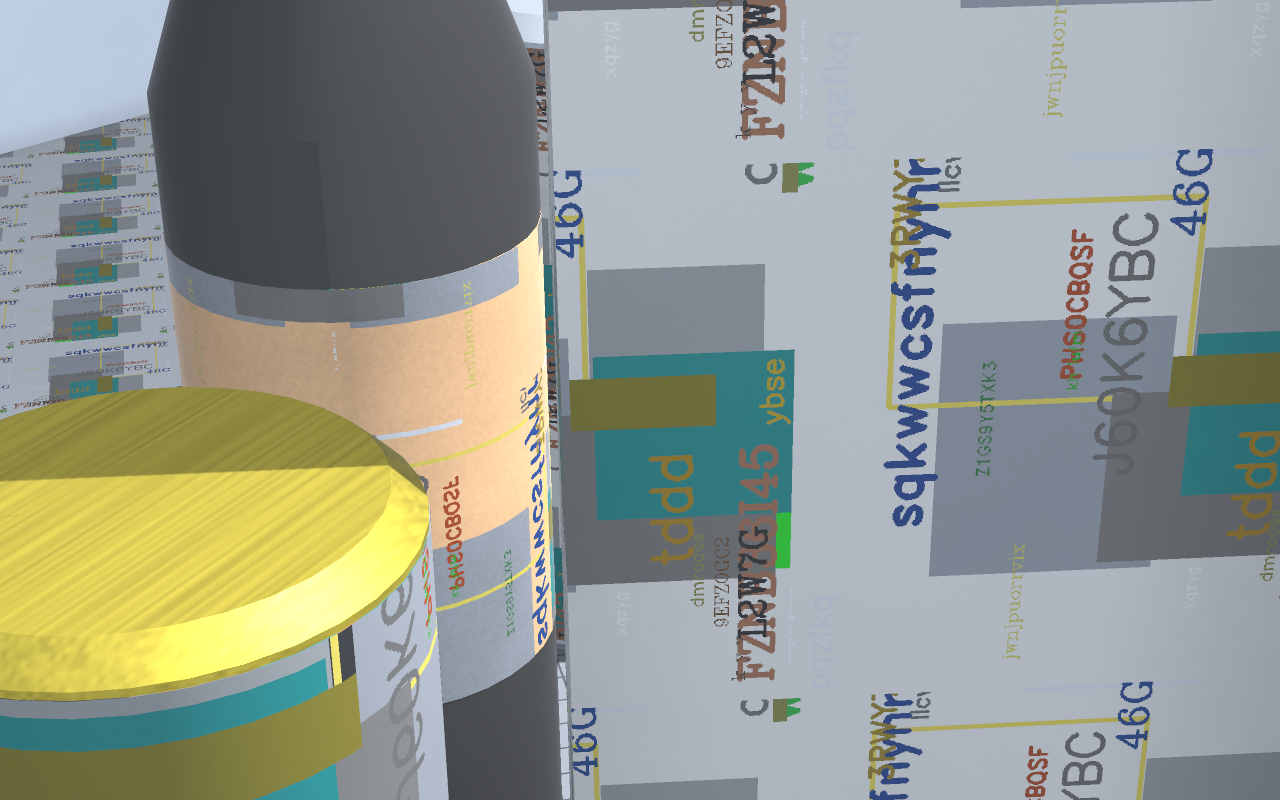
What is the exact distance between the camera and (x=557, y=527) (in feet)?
1.34

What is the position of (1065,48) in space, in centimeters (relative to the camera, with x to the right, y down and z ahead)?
(4.9, -4.1, 23.6)

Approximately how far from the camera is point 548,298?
386 mm

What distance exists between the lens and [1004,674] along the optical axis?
273 millimetres

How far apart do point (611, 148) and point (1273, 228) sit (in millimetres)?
81

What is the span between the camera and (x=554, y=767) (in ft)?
1.21

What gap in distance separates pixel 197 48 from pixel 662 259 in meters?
0.09

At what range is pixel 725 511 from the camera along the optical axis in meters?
0.26

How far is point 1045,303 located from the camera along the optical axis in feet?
0.82

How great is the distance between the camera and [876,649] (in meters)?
0.27

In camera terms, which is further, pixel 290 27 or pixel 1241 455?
pixel 290 27

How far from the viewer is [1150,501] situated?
0.863 ft

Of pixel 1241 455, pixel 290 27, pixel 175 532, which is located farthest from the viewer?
pixel 290 27

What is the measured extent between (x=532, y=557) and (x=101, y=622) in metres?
0.14

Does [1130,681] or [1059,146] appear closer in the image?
[1059,146]

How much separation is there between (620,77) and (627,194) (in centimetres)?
1.4

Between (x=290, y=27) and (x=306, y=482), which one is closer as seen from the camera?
(x=306, y=482)

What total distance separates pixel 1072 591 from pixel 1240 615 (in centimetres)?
2.3

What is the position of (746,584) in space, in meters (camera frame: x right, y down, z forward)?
(0.014, 0.024, 0.264)

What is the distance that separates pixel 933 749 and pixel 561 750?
12.9 centimetres

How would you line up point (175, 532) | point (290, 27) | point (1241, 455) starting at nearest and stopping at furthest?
1. point (175, 532)
2. point (1241, 455)
3. point (290, 27)

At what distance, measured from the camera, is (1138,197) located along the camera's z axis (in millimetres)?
245

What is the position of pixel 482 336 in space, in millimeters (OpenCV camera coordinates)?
(-24, -10, 315)
